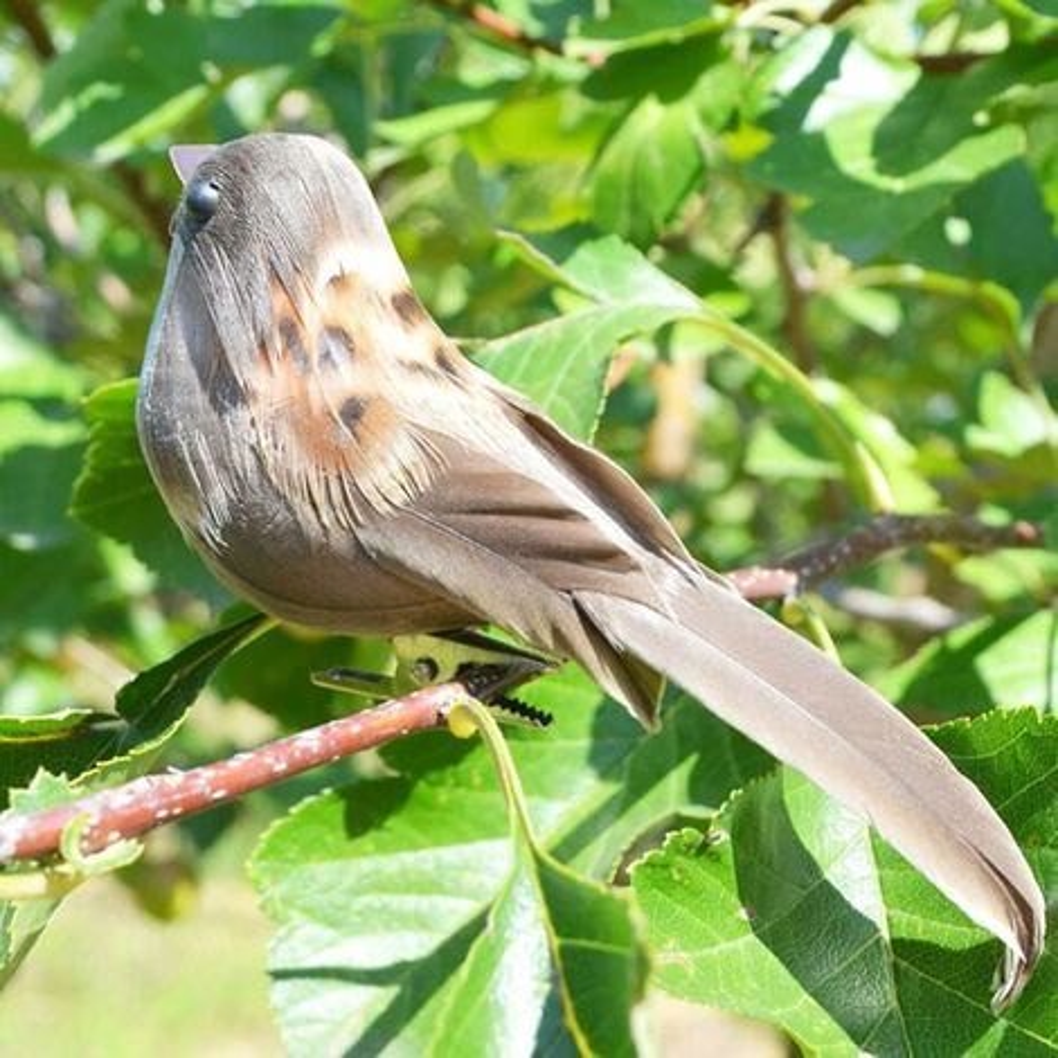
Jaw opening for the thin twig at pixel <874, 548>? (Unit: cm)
0.6cm.
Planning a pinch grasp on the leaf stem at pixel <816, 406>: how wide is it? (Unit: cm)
0.3cm.
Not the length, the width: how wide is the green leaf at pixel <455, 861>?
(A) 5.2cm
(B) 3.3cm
A
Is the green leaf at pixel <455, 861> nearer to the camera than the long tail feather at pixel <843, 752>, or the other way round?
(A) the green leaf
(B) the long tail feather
B
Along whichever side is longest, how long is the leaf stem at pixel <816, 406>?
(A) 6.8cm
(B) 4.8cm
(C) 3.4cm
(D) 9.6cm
B
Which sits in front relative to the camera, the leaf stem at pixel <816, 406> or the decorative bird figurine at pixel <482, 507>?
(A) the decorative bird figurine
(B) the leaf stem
A
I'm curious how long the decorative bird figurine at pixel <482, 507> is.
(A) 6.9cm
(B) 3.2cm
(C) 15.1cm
C
